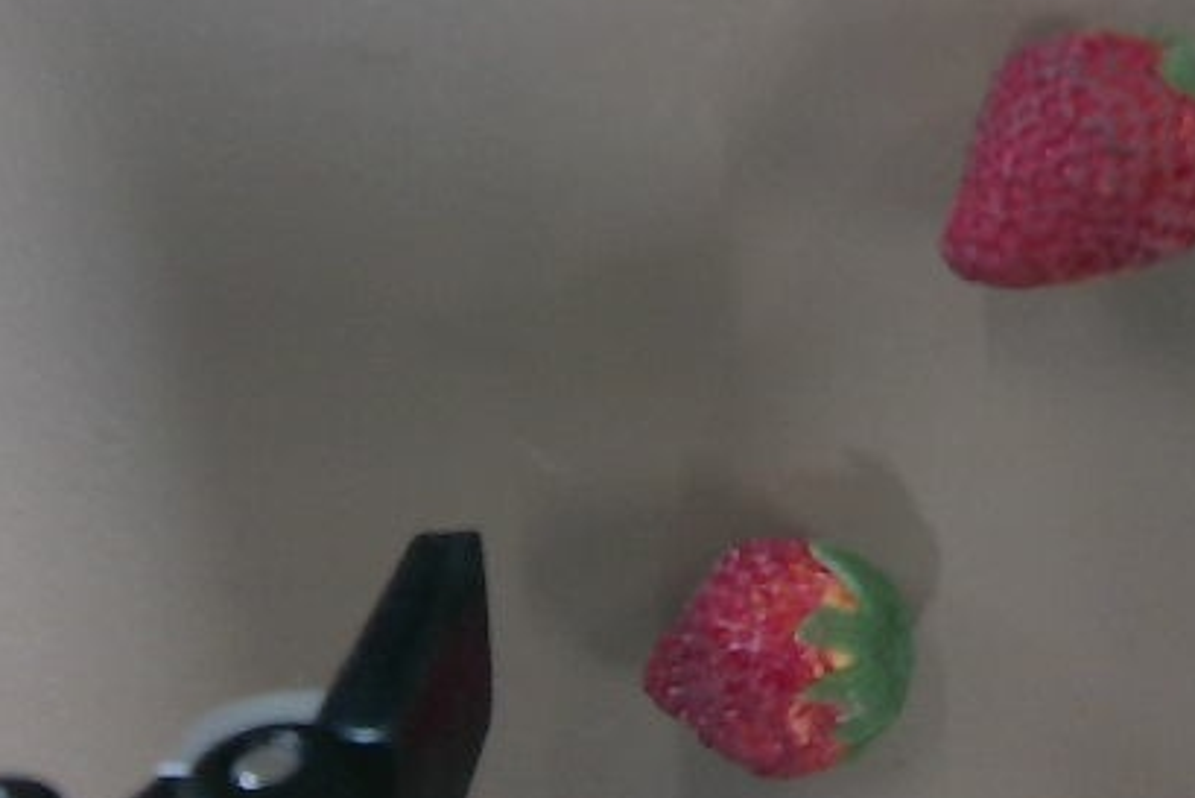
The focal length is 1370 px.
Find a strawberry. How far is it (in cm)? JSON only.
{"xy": [784, 665], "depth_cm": 17.8}
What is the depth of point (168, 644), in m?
0.20
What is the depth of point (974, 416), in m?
0.20
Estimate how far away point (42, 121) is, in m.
0.18
